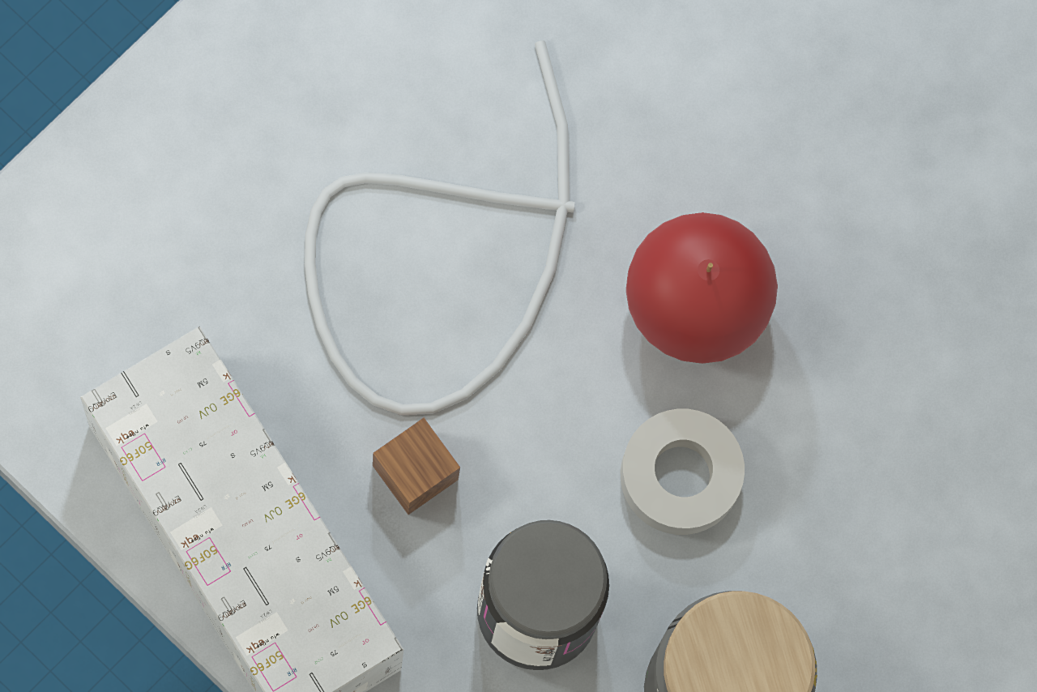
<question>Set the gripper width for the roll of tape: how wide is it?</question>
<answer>7 cm</answer>
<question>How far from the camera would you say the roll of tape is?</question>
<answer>198 cm</answer>
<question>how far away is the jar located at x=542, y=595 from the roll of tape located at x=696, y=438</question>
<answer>16 cm</answer>
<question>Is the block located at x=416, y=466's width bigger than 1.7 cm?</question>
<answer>yes</answer>
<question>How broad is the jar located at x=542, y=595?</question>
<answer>6 cm</answer>
